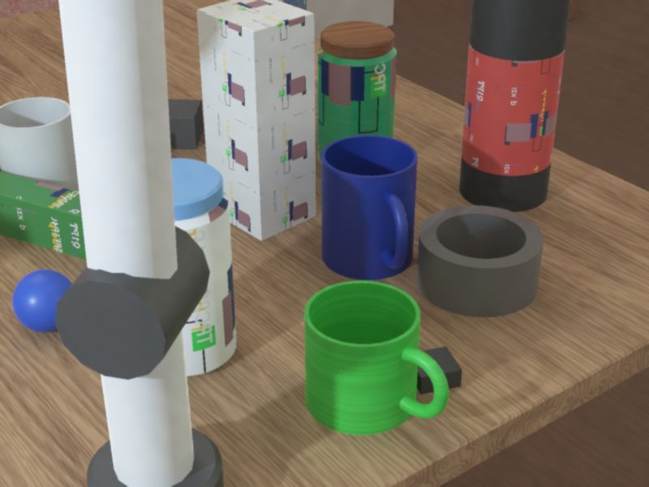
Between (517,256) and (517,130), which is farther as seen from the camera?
(517,130)

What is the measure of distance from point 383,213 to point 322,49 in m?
0.231

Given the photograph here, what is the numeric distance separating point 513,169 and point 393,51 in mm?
170

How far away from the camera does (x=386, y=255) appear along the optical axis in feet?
2.976

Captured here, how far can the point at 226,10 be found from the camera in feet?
3.028

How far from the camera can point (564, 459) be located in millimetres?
1622

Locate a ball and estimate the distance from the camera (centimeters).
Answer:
(39,299), 82.8 centimeters

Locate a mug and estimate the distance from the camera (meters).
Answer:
(366, 372), 0.722 meters

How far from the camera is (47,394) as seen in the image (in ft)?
2.595

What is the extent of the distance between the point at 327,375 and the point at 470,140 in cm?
36.6

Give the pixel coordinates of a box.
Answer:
(260, 110)

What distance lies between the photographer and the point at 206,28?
3.038 feet

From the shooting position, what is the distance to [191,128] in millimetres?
1137

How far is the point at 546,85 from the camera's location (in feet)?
3.174

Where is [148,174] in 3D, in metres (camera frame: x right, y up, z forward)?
(-0.091, 0.036, 0.548)

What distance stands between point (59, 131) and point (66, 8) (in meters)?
0.514

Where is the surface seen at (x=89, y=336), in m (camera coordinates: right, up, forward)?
(-0.130, -0.052, 0.587)

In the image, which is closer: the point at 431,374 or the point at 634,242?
the point at 431,374

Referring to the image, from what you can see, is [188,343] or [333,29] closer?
[188,343]

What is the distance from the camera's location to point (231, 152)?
3.171 feet
